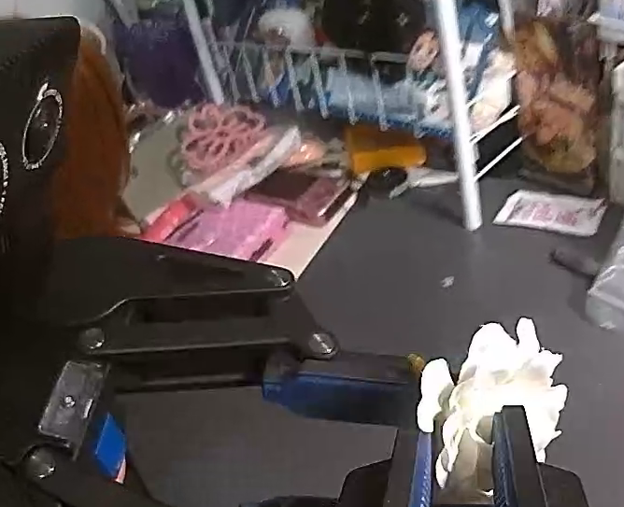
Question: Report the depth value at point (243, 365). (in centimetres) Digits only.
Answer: 14.9

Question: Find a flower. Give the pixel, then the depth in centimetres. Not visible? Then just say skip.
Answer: (497, 386), 12.2 centimetres

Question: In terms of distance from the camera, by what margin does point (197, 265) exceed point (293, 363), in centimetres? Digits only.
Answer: 2.3

